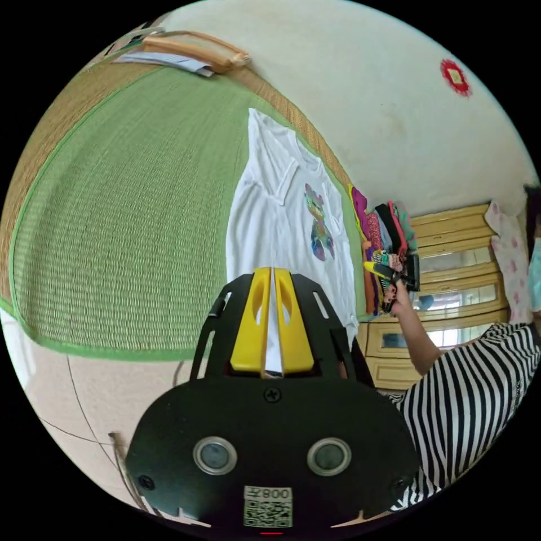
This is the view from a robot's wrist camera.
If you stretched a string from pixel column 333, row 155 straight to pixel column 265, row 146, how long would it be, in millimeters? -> It's about 719 mm.
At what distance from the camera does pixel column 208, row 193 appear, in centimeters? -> Somewhere near 19.6 cm.
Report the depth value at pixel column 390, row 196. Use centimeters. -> That's 102.6 cm.
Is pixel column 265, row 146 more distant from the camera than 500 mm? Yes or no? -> no
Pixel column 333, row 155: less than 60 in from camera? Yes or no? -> yes
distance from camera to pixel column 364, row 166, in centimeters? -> Pixel column 364, row 166 sits about 80.6 cm away.
